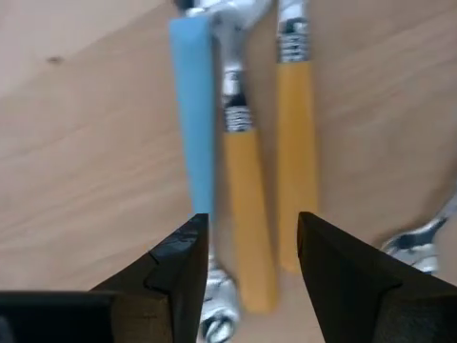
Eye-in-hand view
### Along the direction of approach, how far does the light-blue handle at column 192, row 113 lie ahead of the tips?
approx. 28 mm

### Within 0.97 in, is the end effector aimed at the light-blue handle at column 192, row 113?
no

